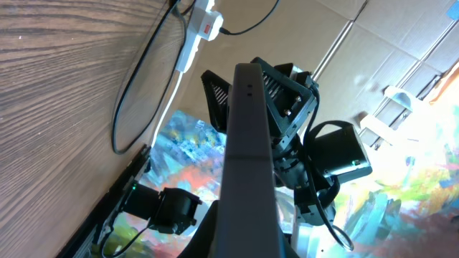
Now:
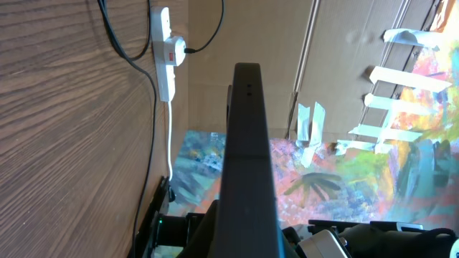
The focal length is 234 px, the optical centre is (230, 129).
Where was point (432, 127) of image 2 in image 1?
[392, 185]
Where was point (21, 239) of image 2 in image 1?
[30, 149]
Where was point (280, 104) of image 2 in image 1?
hidden
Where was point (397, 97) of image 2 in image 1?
[375, 148]
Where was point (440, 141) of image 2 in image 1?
[395, 199]
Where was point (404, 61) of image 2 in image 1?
[393, 118]
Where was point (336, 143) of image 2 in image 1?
hidden
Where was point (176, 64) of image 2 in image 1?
[208, 38]
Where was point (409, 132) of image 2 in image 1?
[373, 183]
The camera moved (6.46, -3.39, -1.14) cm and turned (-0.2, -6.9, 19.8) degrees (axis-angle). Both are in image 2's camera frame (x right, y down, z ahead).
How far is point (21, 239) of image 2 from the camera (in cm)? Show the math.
Match in image 1: (30, 149)
Lens distortion: small
Corrected for the turn = (30, 149) rotated by (0.2, 6.9, -19.8) degrees = (90, 203)
Disparity in x = 90 - 21 = 69 px
Pixels from centre = 90 - 230 = -140 px
Depth = (focal length * move right - pixels from centre * move ahead) / disparity = (234 * 6.46 - (-140) * (-1.14)) / 69 = (1511.64 - 159.6) / 69 = 1352.04 / 69 = 19.6 cm
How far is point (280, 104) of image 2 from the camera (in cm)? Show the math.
Match in image 1: hidden, so can't triangulate
Depth by eye: about 98.7 cm
